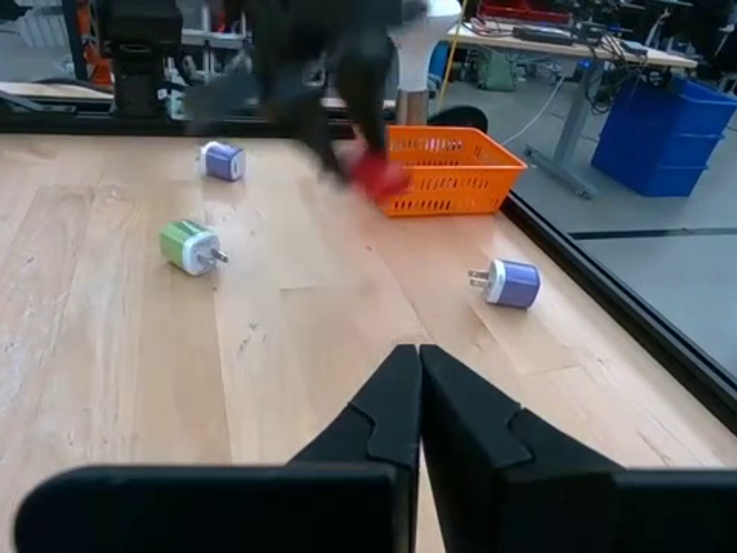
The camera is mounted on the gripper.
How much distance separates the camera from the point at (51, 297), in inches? About 13in from the camera.
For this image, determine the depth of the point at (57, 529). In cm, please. 4cm or so.
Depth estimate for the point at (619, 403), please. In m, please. Looks like 0.32m.
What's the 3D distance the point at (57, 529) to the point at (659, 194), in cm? Somewhere around 334cm.
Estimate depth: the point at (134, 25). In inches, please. Approximately 20in.
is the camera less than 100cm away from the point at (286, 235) yes
